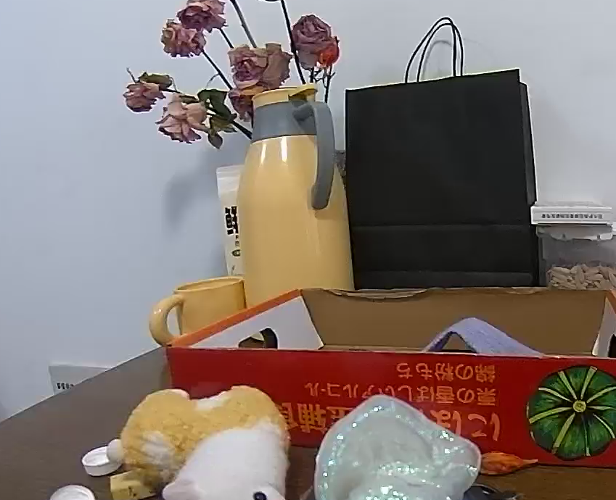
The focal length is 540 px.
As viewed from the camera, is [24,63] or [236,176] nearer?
[236,176]

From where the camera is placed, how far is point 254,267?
666 millimetres

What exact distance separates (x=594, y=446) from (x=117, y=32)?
1.204 meters

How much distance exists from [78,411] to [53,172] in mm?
937

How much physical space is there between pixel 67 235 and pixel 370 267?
846mm

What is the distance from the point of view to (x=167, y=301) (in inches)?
25.95

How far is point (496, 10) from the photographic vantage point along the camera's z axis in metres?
0.729

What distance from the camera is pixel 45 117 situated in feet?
4.088

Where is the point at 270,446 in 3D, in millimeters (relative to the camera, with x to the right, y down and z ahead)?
(-21, 101, 269)

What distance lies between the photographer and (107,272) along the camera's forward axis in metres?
1.185

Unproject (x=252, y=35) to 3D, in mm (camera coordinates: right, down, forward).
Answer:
(-112, -397, 934)

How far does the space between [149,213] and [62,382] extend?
23.10 inches

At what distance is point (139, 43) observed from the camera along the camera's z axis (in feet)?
3.537

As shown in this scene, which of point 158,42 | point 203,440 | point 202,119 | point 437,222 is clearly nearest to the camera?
point 203,440

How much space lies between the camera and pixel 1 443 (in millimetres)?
424

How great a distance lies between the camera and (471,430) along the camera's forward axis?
0.296 meters

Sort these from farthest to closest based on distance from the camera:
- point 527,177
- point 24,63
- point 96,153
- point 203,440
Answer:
1. point 24,63
2. point 96,153
3. point 527,177
4. point 203,440

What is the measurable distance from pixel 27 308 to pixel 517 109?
1325 millimetres

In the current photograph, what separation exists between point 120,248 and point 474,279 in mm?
792

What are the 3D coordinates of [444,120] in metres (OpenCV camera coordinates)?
(0.172, -0.176, 0.685)

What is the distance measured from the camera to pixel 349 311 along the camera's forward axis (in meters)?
0.568

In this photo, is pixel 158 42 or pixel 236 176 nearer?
pixel 236 176

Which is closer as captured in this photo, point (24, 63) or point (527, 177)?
point (527, 177)
